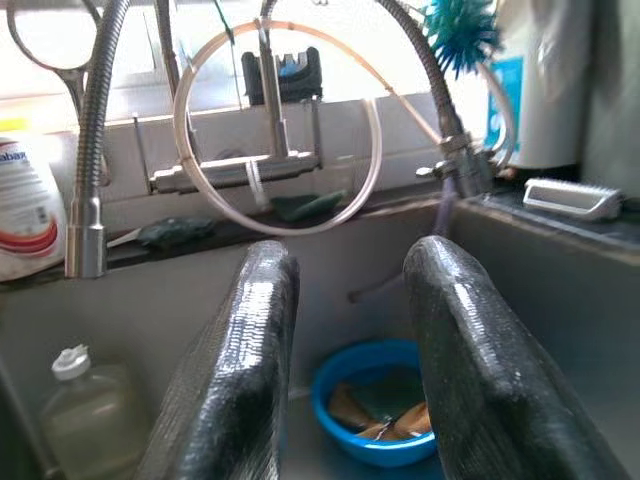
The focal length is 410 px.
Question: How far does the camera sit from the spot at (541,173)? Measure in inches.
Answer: 17.6 in

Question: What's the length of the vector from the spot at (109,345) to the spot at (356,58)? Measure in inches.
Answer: 15.6 in

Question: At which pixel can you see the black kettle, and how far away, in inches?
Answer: No black kettle visible

